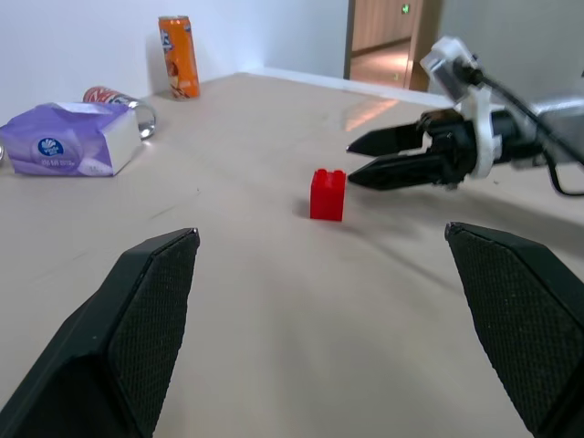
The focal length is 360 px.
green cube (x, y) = no green cube in view
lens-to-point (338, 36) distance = 1080mm
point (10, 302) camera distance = 255mm
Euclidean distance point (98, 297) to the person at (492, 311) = can't see any person
